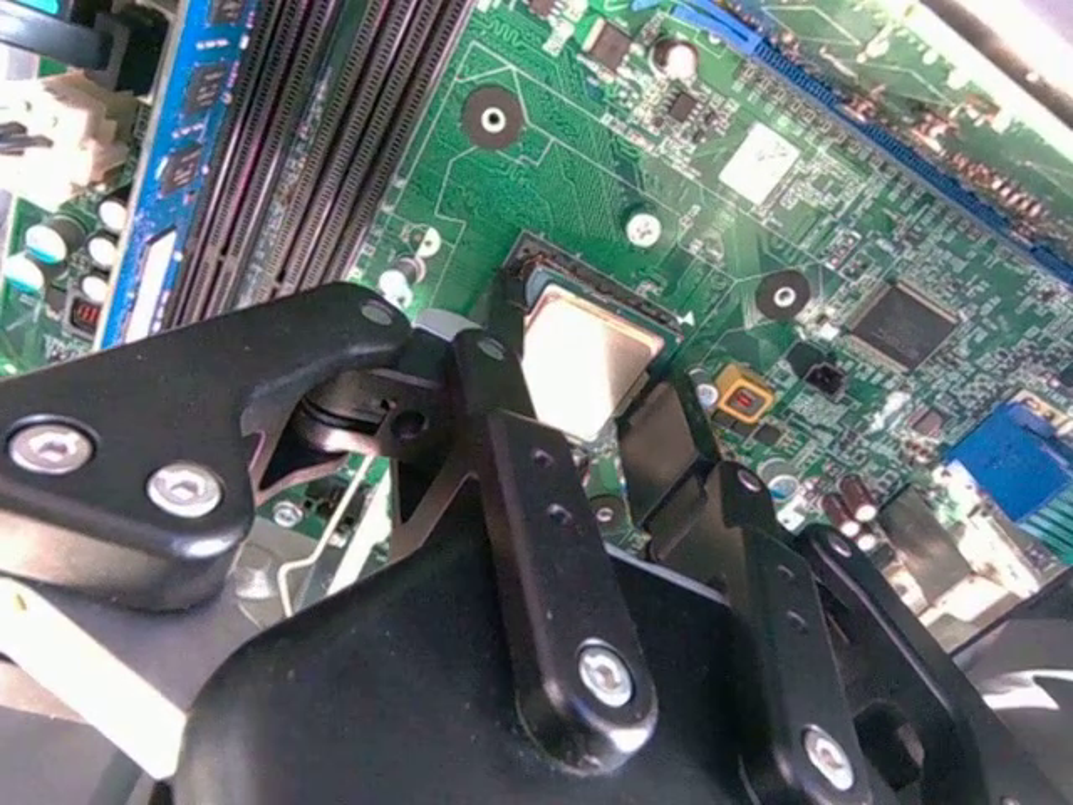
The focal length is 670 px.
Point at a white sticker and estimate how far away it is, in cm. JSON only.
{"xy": [765, 158], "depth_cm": 13.5}
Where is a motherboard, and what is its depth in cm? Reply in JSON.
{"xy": [780, 205], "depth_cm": 14.1}
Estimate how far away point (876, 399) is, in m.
0.17
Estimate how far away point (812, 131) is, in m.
0.13
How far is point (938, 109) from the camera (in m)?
0.08
